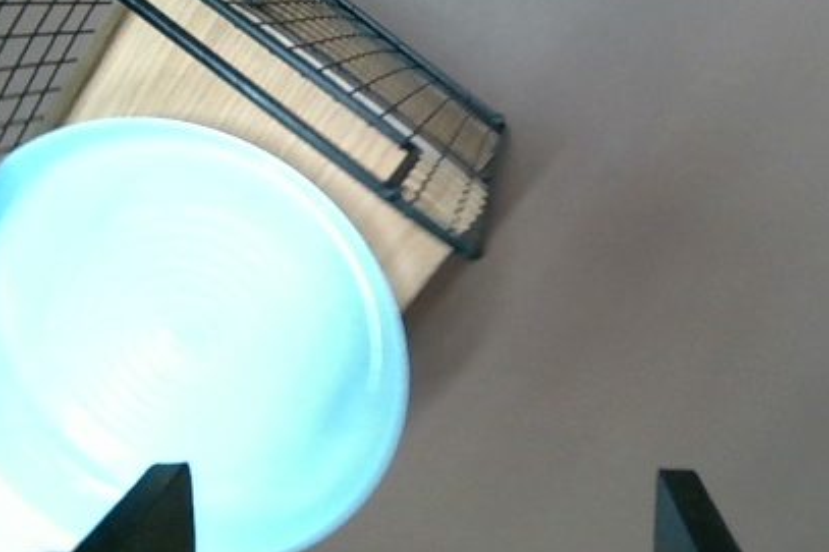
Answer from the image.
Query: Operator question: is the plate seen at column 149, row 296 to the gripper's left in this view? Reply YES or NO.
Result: YES
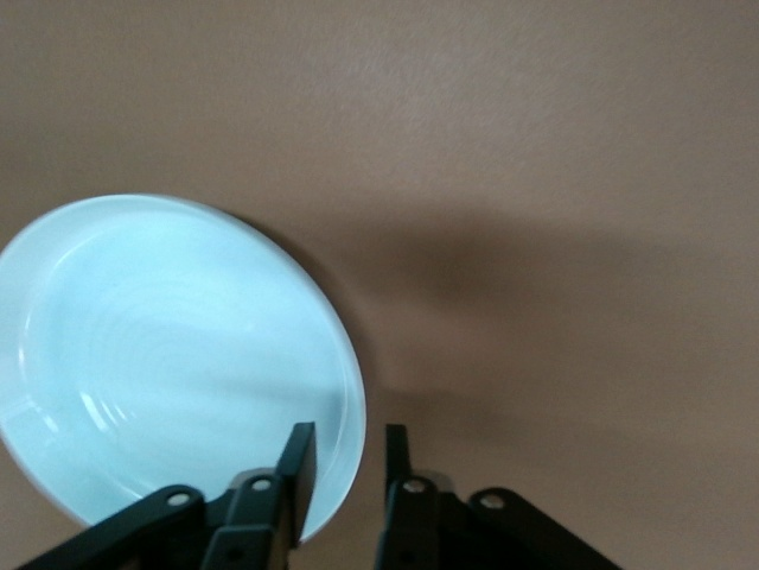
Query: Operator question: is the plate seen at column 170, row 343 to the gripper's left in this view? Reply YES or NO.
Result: YES
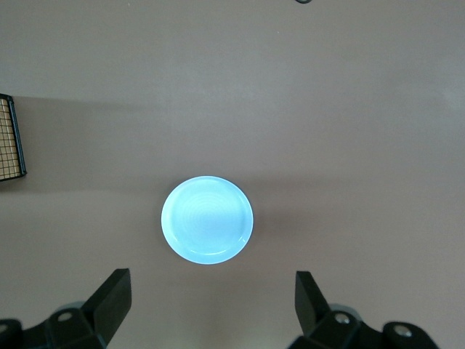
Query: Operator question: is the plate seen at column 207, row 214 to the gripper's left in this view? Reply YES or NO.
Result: YES
